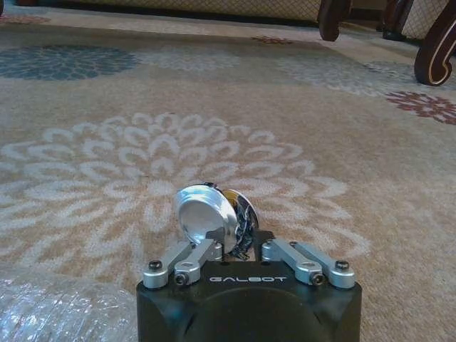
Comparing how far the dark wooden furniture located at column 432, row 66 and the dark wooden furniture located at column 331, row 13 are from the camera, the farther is the dark wooden furniture located at column 331, row 13.
